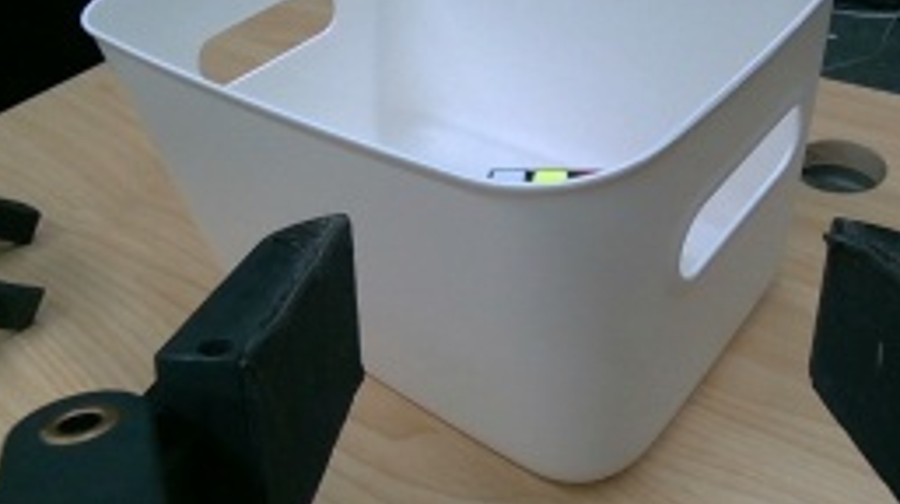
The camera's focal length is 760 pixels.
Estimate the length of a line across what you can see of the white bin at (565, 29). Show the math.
Physical span ≈ 25.3 cm
Opposite edges: (130, 91), (784, 227)
Span in pixels = √((784 − 130)² + (227 − 91)²) = 668 px
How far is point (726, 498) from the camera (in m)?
0.273
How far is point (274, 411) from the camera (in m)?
0.073
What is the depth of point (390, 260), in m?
0.236
